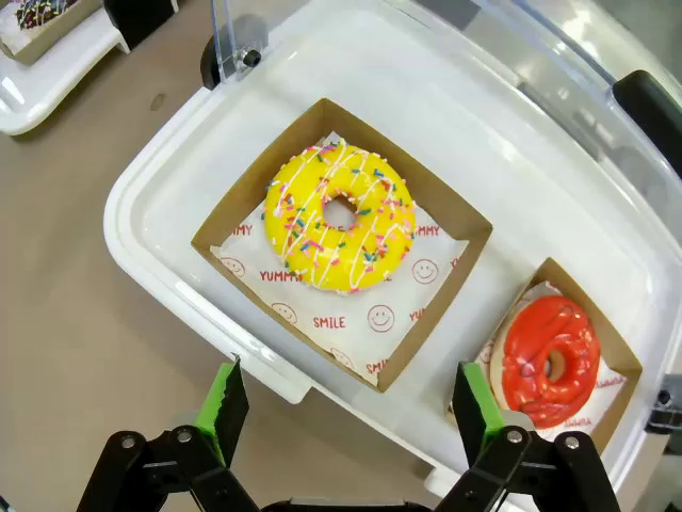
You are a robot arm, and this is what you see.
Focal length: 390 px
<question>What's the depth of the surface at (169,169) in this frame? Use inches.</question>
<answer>About 9.0 in</answer>
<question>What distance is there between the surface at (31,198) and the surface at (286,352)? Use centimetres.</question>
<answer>About 23.7 cm</answer>
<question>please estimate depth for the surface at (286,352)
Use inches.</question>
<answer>About 9.2 in</answer>
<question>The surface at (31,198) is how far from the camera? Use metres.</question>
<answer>About 0.232 m</answer>
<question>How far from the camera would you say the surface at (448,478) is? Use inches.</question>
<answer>About 8.6 in</answer>
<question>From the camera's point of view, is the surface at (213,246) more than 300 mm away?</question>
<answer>No</answer>
